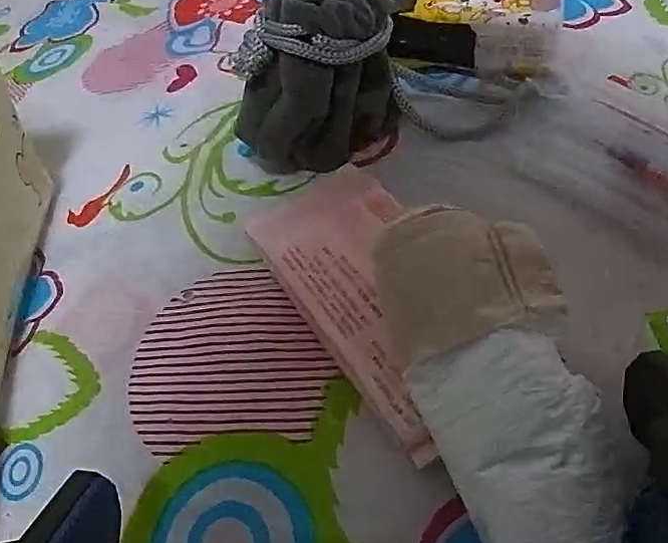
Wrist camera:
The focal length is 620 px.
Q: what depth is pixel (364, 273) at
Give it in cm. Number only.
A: 15.3
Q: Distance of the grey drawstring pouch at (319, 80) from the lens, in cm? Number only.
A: 17.2
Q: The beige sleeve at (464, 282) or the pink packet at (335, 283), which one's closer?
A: beige sleeve
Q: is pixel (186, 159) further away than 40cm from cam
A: no
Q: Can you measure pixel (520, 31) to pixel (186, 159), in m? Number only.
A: 0.126
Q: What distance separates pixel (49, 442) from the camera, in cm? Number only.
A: 14.5
